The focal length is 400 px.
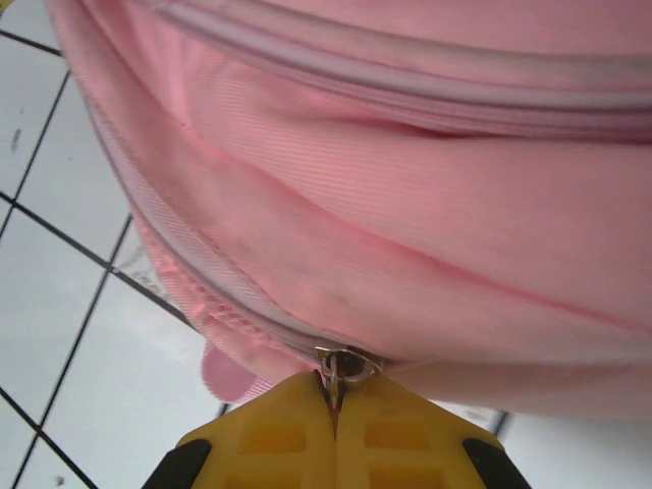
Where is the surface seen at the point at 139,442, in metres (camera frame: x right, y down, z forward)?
(-0.092, 0.095, 0.196)

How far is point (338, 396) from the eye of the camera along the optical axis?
77mm

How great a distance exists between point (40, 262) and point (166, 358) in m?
0.114

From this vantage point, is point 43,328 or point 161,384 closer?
point 161,384

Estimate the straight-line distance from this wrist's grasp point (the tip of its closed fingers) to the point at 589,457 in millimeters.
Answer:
95

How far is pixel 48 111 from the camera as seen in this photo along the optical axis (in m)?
0.256

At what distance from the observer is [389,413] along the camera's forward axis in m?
0.071

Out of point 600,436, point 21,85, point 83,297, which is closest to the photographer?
point 600,436

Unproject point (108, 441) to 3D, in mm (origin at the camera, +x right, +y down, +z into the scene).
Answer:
(-111, 98, 203)

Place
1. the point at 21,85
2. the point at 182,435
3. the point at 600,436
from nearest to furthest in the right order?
the point at 600,436 → the point at 182,435 → the point at 21,85

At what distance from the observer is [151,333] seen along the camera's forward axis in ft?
0.661

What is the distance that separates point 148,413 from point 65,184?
5.72 inches

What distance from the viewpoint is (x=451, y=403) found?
14.5 cm

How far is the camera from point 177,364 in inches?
7.60

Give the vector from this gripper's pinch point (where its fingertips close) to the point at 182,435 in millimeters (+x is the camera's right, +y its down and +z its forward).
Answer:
(-69, 53, 94)

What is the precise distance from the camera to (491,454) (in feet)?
0.190

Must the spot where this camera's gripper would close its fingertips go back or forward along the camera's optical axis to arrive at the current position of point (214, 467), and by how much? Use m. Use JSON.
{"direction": "back", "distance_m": 0.036}

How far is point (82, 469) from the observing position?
207 millimetres

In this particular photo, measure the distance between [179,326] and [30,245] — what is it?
12.9 centimetres

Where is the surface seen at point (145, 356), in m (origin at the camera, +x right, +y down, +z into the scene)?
(-0.091, 0.054, 0.201)

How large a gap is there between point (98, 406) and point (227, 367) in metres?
0.088

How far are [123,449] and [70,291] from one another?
0.092 metres

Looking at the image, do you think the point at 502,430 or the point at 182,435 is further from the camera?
the point at 182,435

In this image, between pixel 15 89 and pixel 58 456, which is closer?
pixel 58 456

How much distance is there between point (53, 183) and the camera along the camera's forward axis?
0.804 feet

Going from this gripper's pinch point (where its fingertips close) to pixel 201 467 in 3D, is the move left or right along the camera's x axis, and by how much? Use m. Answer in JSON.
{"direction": "left", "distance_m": 0.020}
